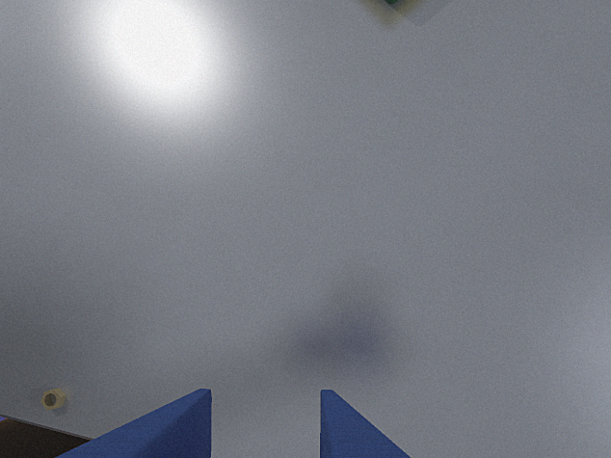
Distance of the nut near column 47, row 399 from the lens in centimetres? Roughly is fine. Reply in plain English. Roughly 26 cm.
Depth of the point at column 78, row 367 from the viewer in centimetres? Roughly is fine. Reply in plain English. Roughly 26 cm.
Estimate how far the nut near column 47, row 399 lies from the point at column 600, row 180 in the physical scene. I need it in centimetres. Roughly is fine. Reply in plain English. Around 31 cm.
